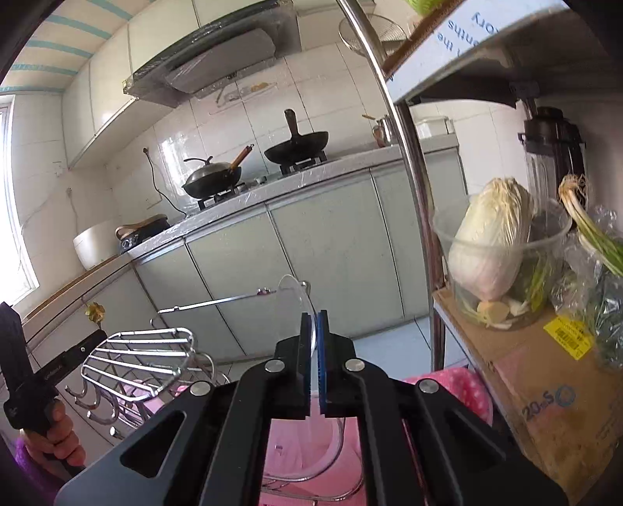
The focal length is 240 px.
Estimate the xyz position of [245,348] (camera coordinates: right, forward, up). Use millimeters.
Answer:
(-338, 1100, -455)

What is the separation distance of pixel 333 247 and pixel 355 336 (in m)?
0.446

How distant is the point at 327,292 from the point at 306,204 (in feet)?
1.186

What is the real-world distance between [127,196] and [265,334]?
1460mm

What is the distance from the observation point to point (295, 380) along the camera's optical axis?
0.074 m

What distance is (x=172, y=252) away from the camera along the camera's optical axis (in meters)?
0.917

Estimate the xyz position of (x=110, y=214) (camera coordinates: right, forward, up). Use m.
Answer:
(-1.537, 1.311, 0.326)

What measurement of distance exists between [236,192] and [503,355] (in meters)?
1.201

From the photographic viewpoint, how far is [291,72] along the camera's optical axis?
1094 millimetres

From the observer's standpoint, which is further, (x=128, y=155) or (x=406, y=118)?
(x=128, y=155)

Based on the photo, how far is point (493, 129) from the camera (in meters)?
0.479

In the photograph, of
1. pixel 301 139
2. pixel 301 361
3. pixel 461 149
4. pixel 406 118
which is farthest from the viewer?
pixel 301 139

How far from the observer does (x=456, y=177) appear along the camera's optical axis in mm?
771

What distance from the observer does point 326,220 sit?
858 millimetres

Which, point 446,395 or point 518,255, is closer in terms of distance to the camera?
point 446,395

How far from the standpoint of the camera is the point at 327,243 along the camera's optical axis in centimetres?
88.9

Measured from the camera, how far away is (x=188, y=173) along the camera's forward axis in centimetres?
131.9
